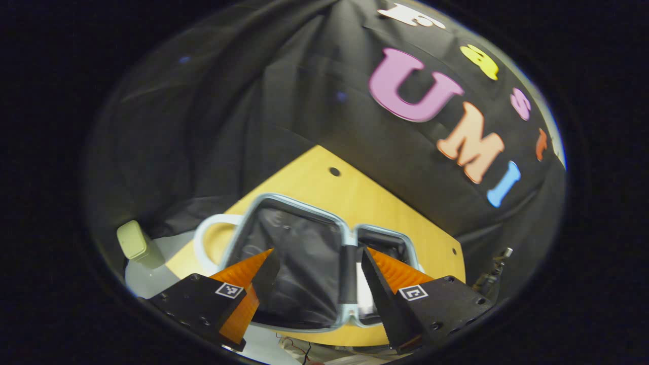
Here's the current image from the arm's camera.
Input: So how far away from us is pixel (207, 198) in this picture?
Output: 73.6 centimeters
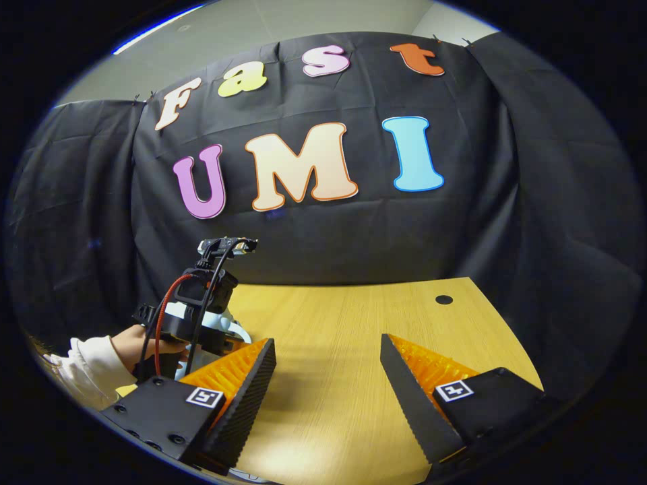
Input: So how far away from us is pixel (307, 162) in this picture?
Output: 71.8 centimeters
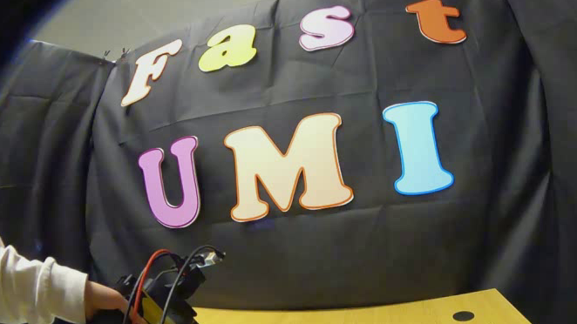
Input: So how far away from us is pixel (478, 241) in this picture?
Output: 64.6 centimeters
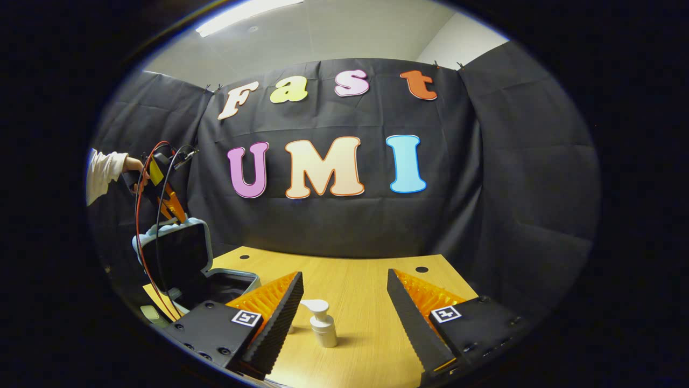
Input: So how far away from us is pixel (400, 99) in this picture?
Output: 81.9 centimeters
